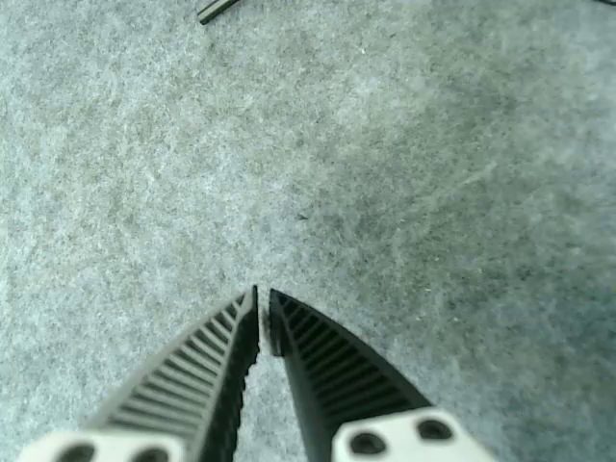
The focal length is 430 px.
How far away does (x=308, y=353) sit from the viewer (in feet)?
0.33

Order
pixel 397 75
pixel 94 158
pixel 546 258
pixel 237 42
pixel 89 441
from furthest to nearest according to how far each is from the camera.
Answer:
pixel 94 158
pixel 237 42
pixel 397 75
pixel 546 258
pixel 89 441

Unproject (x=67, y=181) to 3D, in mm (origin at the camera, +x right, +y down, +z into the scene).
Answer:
(-115, -24, 211)

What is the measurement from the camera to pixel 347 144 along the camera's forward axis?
16.2cm

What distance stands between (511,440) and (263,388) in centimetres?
8.5

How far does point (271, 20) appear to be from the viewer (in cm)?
17.9

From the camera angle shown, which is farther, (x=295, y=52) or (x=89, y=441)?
(x=295, y=52)

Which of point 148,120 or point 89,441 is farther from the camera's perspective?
point 148,120

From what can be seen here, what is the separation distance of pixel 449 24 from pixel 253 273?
0.12 metres

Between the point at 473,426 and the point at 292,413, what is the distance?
6.2 cm

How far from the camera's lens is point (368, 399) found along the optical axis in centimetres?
8.6

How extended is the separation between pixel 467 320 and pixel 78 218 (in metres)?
0.18

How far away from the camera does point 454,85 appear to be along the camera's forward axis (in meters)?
0.15

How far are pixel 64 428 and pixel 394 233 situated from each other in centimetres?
17.4

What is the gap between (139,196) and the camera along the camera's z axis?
0.638 ft

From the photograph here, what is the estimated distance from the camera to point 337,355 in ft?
0.33

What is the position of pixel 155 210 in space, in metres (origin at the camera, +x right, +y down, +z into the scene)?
(-0.066, -0.009, 0.191)

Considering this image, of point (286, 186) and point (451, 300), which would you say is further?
point (286, 186)

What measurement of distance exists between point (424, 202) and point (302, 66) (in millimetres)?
73

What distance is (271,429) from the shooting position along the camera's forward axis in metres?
0.16

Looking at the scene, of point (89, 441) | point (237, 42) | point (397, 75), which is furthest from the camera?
point (237, 42)

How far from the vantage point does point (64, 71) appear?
21.8 centimetres

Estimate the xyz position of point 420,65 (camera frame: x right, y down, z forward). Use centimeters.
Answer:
(4.0, -5.9, 15.5)
